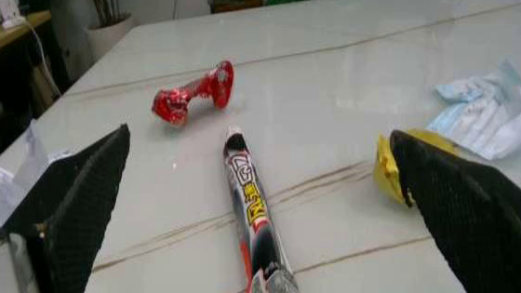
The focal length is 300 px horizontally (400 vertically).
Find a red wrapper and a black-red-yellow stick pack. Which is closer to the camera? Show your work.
Red wrapper: pixel (193, 93), depth ≈ 44.7 cm
Black-red-yellow stick pack: pixel (253, 217), depth ≈ 26.9 cm
Comparison: 26.9 < 44.7
Answer: black-red-yellow stick pack
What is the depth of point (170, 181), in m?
0.367
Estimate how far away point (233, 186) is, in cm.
31.1
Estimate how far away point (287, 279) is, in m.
0.227
